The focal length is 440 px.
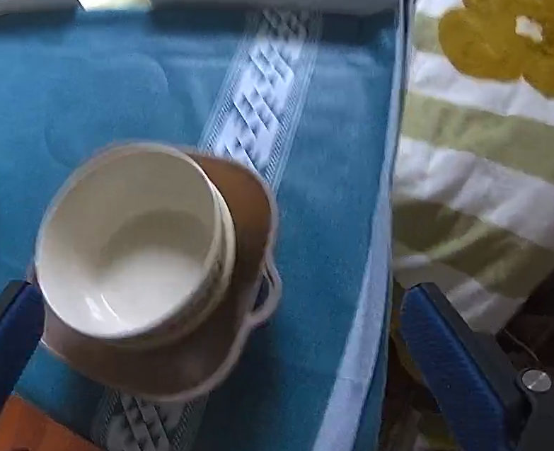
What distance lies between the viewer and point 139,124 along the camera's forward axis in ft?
1.161

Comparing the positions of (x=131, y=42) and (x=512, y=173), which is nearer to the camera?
(x=131, y=42)

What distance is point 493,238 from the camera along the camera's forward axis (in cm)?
47.0

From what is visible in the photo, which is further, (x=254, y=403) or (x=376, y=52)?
(x=376, y=52)

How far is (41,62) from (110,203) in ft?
0.921

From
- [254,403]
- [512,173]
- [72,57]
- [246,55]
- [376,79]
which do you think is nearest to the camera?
[254,403]

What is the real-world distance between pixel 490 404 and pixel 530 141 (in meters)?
0.482

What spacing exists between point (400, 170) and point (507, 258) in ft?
0.566

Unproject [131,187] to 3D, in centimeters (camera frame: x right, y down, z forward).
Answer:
(-8.7, -2.2, 25.1)

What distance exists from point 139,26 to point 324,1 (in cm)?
19.4

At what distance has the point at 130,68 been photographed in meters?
0.380

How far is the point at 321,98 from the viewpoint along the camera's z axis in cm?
33.1

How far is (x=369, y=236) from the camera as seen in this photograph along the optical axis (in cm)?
28.6

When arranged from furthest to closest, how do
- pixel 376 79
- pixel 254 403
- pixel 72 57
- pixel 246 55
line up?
pixel 72 57 → pixel 246 55 → pixel 376 79 → pixel 254 403

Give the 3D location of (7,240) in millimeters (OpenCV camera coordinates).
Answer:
(-237, 20, 333)

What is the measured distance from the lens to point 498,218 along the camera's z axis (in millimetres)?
465

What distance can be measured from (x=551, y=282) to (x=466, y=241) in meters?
0.203

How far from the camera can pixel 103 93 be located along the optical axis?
1.231 feet

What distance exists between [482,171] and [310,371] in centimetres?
34.1

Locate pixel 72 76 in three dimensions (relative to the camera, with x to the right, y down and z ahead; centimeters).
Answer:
(-21.0, -15.1, 39.2)

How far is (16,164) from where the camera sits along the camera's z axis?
36.3 centimetres

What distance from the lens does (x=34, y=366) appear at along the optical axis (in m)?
0.286
